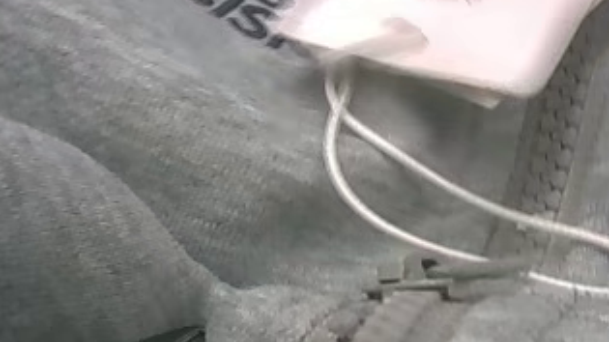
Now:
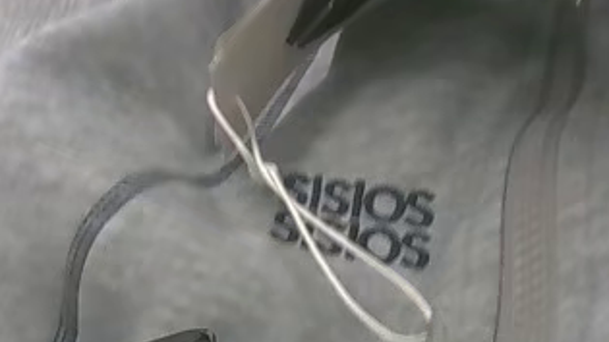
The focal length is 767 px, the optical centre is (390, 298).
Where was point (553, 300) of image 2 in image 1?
moved
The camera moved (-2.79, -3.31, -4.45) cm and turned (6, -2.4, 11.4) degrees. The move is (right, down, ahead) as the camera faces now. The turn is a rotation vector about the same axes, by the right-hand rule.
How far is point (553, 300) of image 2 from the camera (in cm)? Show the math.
In image 1: it moved, so can't triangulate
Depth: about 14.6 cm
